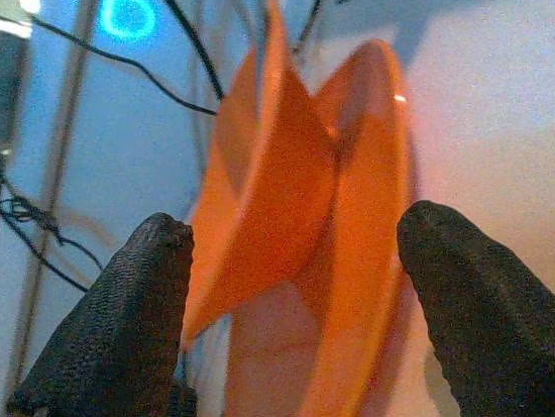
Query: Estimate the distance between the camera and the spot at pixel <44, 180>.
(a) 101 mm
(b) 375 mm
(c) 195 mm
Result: b
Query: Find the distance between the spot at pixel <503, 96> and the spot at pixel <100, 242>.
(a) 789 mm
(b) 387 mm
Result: b
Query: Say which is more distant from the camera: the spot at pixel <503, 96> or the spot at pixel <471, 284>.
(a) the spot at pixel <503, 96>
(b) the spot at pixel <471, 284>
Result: a
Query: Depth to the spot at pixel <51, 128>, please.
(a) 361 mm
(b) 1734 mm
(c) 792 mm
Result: a
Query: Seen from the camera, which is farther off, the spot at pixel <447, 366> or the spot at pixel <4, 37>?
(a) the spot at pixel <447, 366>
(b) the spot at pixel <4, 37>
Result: b
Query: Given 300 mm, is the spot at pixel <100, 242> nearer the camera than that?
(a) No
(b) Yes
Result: a
